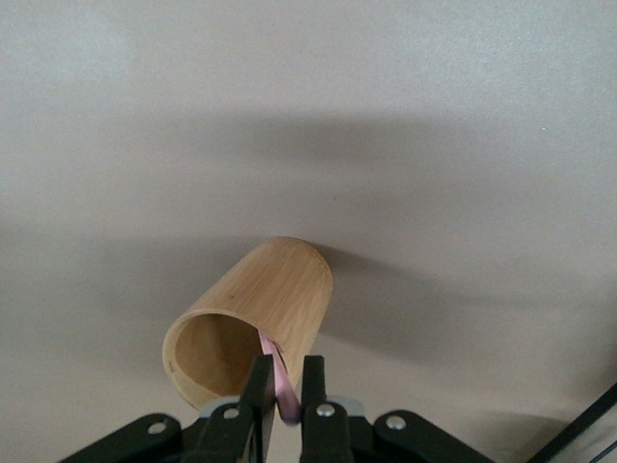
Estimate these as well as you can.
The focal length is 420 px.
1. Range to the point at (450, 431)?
~14.5 inches
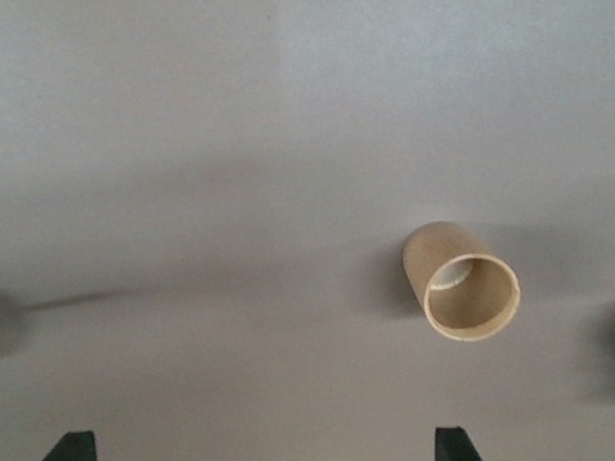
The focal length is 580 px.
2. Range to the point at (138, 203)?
~23.7 inches
